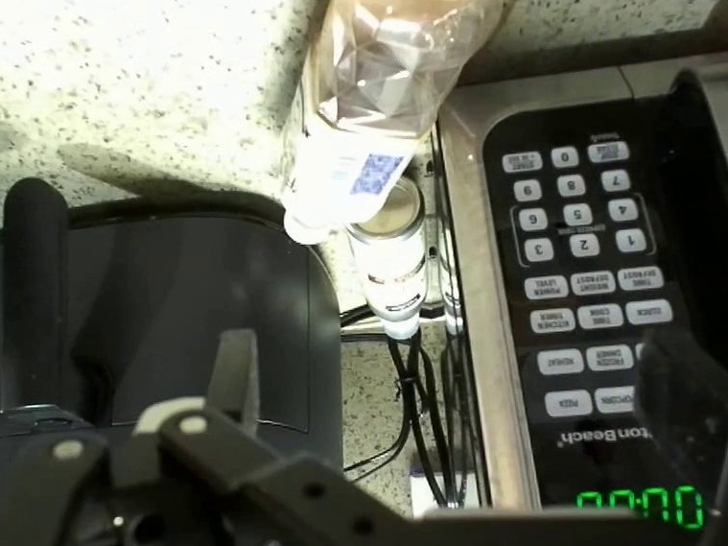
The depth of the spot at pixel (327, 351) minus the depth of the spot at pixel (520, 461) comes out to twenty-five centimetres.
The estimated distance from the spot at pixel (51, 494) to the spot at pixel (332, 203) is twenty-nine centimetres.
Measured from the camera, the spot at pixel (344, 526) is eight centimetres away.
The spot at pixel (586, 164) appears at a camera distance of thirty-two centimetres.
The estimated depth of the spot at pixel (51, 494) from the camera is nine centimetres.
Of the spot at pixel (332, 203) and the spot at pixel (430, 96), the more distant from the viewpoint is the spot at pixel (332, 203).
